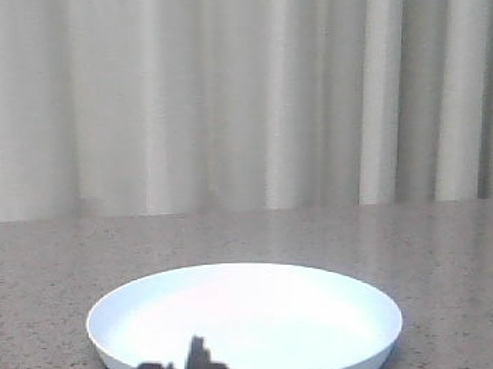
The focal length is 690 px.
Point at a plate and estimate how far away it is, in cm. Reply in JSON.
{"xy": [244, 331], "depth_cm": 43.6}
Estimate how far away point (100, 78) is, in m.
0.737
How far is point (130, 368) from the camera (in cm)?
35.4
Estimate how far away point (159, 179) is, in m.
0.758
